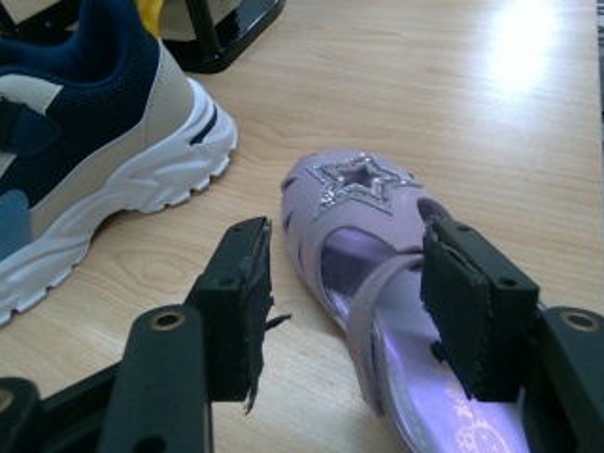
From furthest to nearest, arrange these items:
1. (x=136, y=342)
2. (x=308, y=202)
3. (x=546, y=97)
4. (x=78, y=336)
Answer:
(x=546, y=97) > (x=78, y=336) > (x=308, y=202) > (x=136, y=342)

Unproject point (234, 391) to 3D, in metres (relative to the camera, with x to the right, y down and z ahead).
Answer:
(-0.012, 0.030, 0.076)

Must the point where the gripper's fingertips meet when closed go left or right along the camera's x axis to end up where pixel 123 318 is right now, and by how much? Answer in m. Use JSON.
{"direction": "left", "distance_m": 0.098}

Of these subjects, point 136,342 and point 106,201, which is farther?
point 106,201

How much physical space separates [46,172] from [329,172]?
0.13 metres

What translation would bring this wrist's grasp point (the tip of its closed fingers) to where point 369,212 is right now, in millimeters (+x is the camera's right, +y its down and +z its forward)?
(14, -12, 46)

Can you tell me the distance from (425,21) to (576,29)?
0.12 metres

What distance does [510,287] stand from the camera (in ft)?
0.22

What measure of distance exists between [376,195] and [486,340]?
0.10m

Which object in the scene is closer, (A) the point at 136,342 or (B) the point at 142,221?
(A) the point at 136,342

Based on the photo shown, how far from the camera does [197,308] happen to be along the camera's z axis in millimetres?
73

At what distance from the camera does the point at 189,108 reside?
0.763 feet

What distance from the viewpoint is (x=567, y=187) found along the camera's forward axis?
22.2 centimetres

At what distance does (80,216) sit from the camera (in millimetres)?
216

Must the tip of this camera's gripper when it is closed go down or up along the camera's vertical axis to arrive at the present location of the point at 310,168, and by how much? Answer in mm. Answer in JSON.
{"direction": "up", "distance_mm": 33}

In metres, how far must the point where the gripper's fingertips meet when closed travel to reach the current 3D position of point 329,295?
0.06

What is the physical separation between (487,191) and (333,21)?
249 mm

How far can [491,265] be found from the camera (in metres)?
0.07

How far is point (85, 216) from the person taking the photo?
0.22 metres

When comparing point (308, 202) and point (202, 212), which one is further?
point (202, 212)

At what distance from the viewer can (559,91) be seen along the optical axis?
0.28m

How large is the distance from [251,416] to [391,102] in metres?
0.22

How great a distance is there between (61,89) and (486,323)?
7.58 inches

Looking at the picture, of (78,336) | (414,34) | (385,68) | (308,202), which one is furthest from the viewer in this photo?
(414,34)

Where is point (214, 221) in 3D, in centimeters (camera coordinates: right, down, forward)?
(-5.0, -0.3, 23.4)

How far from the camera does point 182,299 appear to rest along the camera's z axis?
203 millimetres

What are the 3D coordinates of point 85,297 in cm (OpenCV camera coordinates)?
(-11.0, 3.6, 21.1)
